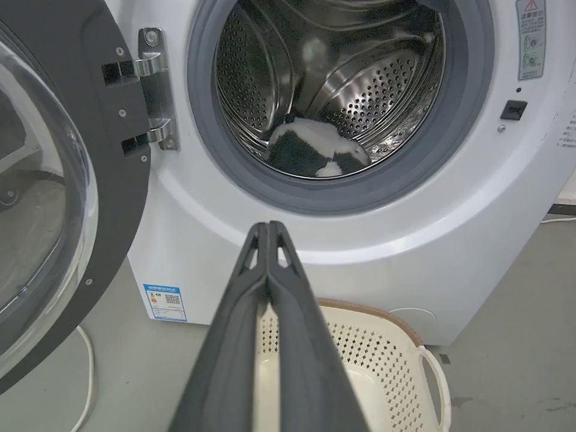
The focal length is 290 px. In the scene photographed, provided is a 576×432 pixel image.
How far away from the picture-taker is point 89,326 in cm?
58.6

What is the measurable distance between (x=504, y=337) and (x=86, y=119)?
860mm

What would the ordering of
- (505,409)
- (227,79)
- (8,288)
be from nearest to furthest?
(8,288) < (227,79) < (505,409)

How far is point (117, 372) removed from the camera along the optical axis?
0.523 m

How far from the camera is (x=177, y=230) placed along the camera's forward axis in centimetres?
45.9

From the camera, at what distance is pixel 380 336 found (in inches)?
20.72

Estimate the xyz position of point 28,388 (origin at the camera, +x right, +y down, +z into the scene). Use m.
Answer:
(-0.474, 0.316, 0.480)

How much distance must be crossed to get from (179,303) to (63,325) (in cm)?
25.8

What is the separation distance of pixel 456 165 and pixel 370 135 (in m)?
0.129

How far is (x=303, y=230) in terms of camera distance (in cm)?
46.7

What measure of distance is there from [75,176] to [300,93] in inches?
12.87

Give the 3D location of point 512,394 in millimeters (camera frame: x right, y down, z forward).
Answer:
(434, 345, 565)

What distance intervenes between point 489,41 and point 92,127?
16.62 inches

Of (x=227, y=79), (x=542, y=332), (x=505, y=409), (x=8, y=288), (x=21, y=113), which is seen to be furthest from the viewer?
(x=542, y=332)

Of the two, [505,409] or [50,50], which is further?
[505,409]

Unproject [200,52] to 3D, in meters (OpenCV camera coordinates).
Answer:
(-0.101, -0.189, 0.339)

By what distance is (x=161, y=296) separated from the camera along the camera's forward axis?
545 millimetres

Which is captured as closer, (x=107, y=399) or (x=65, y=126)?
(x=65, y=126)

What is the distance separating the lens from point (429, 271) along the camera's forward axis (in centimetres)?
48.1

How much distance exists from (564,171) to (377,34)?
11.58 inches

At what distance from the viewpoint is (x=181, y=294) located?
53.8 cm

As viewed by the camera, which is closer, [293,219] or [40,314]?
[40,314]

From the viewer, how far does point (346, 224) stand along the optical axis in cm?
45.9
